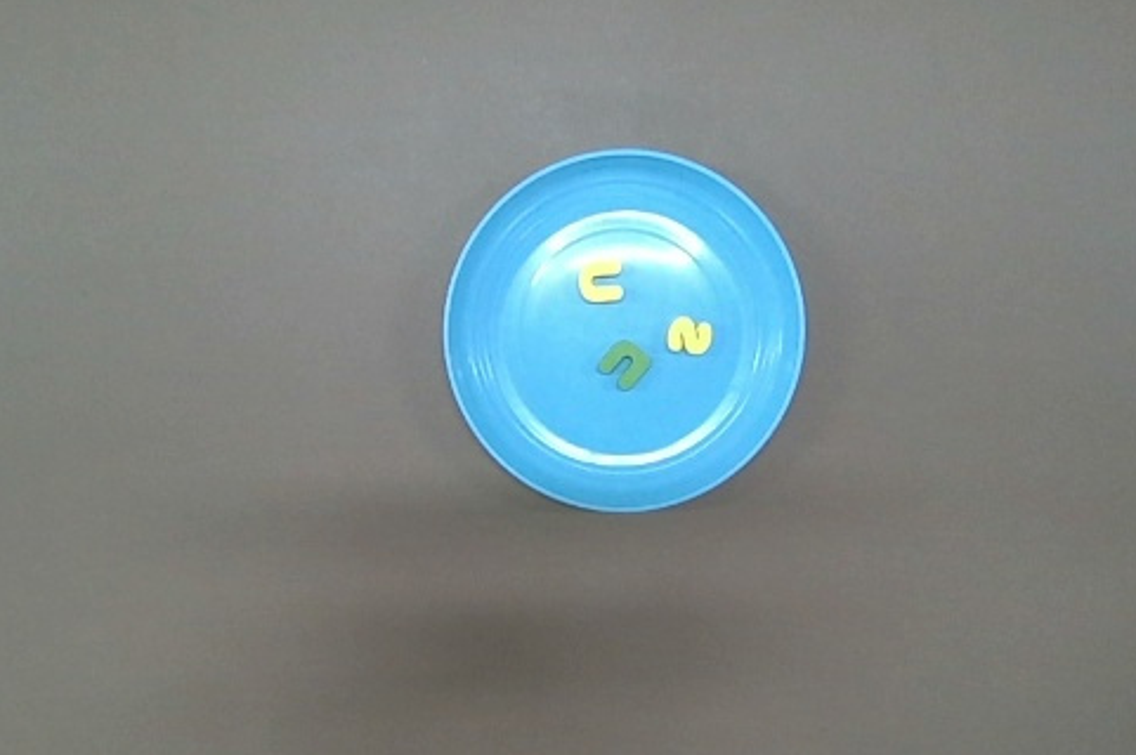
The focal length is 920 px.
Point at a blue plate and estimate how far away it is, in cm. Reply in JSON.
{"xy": [627, 326], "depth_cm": 51.8}
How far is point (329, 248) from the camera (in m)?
0.517
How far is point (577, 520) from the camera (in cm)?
54.2
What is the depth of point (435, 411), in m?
0.532
